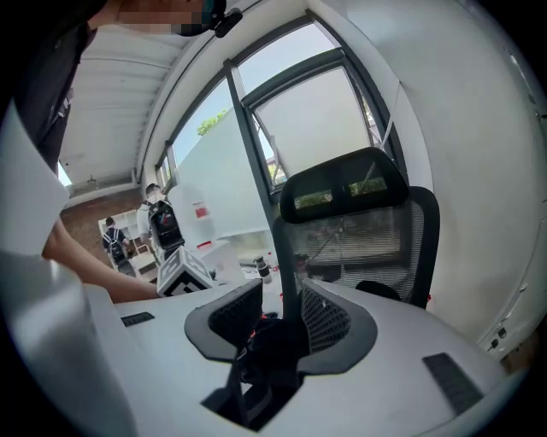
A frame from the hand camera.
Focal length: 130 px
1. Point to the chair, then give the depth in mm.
<360, 189>, 305 millimetres
